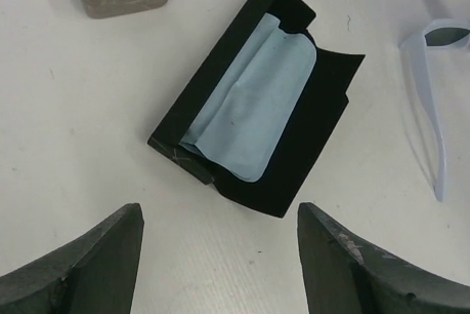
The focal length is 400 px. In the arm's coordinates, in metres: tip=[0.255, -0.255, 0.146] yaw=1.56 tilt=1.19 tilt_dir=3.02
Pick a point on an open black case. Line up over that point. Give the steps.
Open black case: at (326, 111)
Spot straight below the gripper: (166, 243)
Error right in the picture: about 0.112 m
Error up in the picture: about 0.097 m
Picture right, in the arm's axes = (cos(yaw), sin(yaw)) = (cos(1.56), sin(1.56)) = (0.011, 1.000)
Picture up, in the arm's axes = (-sin(yaw), cos(yaw)) = (-1.000, 0.011)
Move = error right * picture right + error up * picture up = 0.112 * (0.011, 1.000) + 0.097 * (-1.000, 0.011) = (-0.096, 0.113) m
Goal = tip + move = (0.255, -0.255) + (-0.096, 0.113) = (0.159, -0.142) m
Distance to move = sqrt((-0.096)^2 + 0.113^2) = 0.148 m
Already lined up (within 0.02 m)? 0.148 >= 0.02, so no
